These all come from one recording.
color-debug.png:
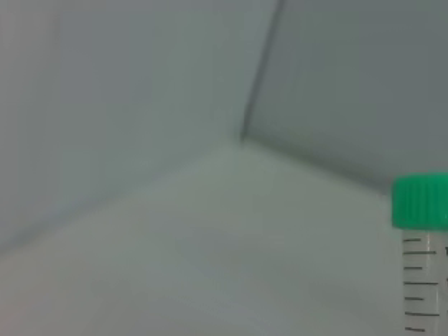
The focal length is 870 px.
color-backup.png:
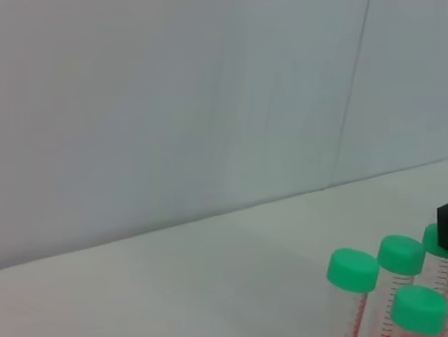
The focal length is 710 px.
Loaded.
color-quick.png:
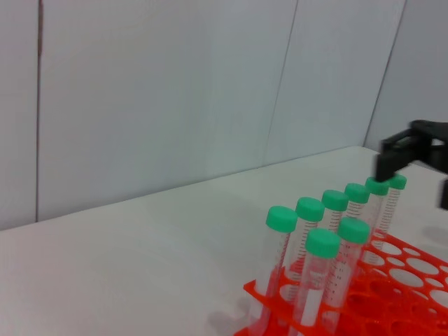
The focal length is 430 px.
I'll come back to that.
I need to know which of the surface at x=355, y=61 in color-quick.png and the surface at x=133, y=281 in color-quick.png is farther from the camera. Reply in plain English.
Of the surface at x=355, y=61 in color-quick.png and the surface at x=133, y=281 in color-quick.png, the one with the larger depth is the surface at x=355, y=61 in color-quick.png.
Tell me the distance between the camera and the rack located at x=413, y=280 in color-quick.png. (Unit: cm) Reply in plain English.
The distance from the camera to the rack located at x=413, y=280 in color-quick.png is 38.7cm.
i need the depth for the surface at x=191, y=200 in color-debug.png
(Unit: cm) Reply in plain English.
The distance between the camera and the surface at x=191, y=200 in color-debug.png comes out to 79.1cm.
